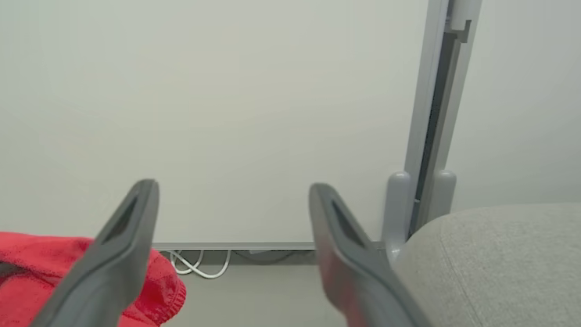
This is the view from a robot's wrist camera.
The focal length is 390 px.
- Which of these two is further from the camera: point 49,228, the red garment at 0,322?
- point 49,228
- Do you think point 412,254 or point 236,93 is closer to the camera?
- point 412,254
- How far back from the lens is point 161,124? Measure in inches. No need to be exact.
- 26 inches
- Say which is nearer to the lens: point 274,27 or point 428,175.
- point 274,27
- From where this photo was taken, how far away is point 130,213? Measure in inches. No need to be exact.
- 3 inches
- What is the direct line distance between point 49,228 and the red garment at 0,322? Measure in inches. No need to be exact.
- 28 inches
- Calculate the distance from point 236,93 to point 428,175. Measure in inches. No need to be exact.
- 15 inches
